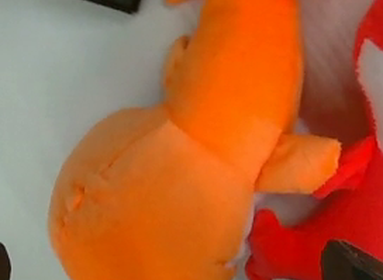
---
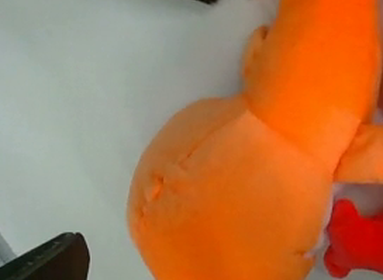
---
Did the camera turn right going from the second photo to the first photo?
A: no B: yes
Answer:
B: yes
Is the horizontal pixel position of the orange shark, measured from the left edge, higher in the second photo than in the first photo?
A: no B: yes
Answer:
B: yes
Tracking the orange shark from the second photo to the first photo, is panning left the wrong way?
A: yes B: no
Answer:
B: no
